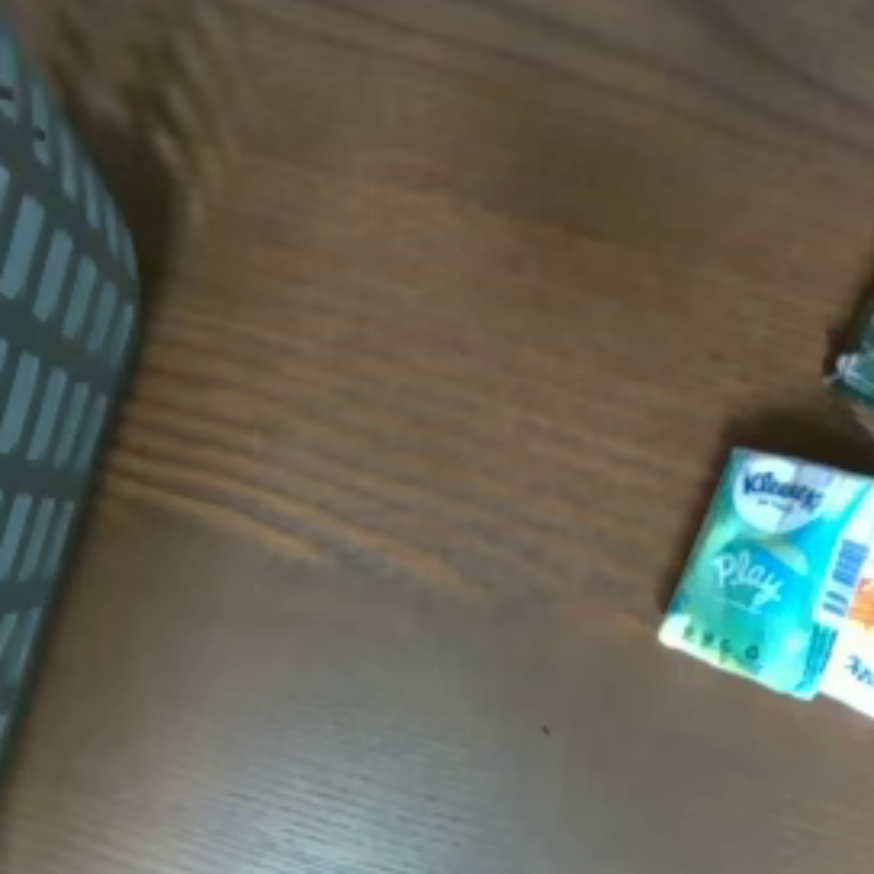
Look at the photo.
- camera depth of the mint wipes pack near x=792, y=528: 0.341 metres.
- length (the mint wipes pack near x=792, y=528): 0.074 metres.
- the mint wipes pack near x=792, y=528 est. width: 0.053 metres.
